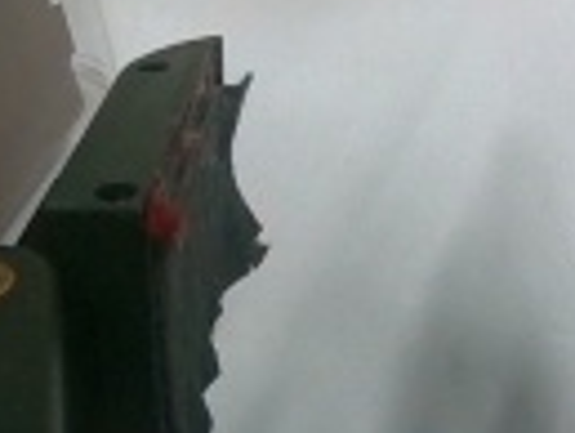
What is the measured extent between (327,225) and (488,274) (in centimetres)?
2.2

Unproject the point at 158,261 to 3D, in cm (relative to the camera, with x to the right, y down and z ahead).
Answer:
(-1.0, 0.3, 7.5)

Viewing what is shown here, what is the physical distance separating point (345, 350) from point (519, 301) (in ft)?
0.077

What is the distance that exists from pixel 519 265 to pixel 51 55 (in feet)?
0.217

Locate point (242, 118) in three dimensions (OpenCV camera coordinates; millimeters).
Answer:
(-6, -15, 142)

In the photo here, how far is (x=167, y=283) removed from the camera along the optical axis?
76 millimetres

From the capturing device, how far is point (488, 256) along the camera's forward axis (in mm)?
130

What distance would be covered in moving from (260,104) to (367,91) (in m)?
0.016

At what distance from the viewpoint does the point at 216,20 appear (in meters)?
0.153

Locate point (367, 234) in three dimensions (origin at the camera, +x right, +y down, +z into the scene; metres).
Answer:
(0.011, 0.002, 0.132)

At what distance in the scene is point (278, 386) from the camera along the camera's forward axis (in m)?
0.122

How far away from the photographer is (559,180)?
13.5cm

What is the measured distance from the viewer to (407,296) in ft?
0.418

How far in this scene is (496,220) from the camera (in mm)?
132

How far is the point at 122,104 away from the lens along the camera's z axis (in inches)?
3.52

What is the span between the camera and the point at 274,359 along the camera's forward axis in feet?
0.406
